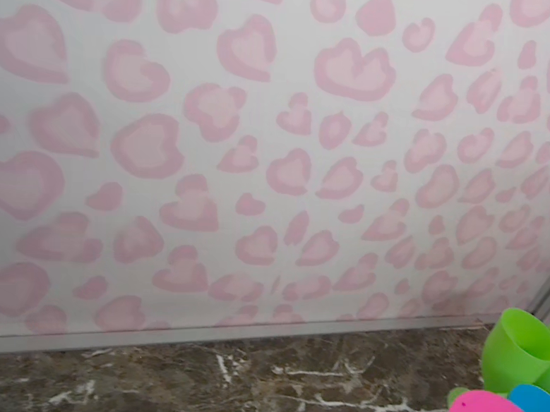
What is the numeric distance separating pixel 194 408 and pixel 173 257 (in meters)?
0.17

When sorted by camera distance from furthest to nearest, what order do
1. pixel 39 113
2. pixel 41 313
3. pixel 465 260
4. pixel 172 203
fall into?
pixel 465 260 > pixel 41 313 > pixel 172 203 > pixel 39 113

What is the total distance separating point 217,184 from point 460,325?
531 mm

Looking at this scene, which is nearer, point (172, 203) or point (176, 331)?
point (172, 203)

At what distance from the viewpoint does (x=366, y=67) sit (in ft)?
1.70

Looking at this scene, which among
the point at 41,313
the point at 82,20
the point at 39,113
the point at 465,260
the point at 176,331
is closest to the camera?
the point at 82,20

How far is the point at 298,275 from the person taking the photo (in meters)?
0.69

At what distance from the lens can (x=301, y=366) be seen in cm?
66.5

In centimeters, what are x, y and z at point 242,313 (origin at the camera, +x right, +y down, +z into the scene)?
(-4.1, 14.2, 70.1)

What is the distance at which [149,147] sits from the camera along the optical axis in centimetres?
51.6

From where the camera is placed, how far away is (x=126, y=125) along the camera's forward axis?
49.7 centimetres

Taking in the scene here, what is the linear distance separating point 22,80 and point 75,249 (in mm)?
186

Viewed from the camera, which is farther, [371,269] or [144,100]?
[371,269]

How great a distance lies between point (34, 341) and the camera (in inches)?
23.71

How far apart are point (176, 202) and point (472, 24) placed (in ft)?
1.29

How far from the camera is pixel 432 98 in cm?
56.4

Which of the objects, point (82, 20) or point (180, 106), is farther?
point (180, 106)

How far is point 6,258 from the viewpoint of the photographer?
1.810ft

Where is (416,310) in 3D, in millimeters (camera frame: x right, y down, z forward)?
(253, 175, 820)

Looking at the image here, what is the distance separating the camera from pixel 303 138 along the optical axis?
0.55m

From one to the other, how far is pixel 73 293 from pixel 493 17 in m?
0.58

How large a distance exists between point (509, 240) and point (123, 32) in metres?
0.66

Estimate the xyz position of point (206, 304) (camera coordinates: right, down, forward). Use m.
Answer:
(-0.086, 0.123, 0.671)
